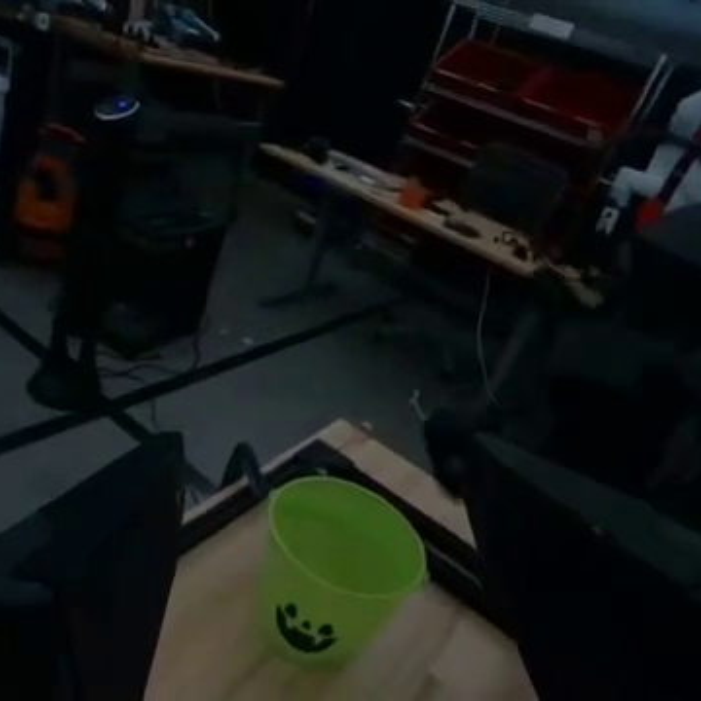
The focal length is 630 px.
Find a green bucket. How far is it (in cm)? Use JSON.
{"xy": [343, 561], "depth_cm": 62.2}
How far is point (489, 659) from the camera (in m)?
0.645
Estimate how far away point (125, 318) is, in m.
2.551
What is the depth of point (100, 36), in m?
3.295
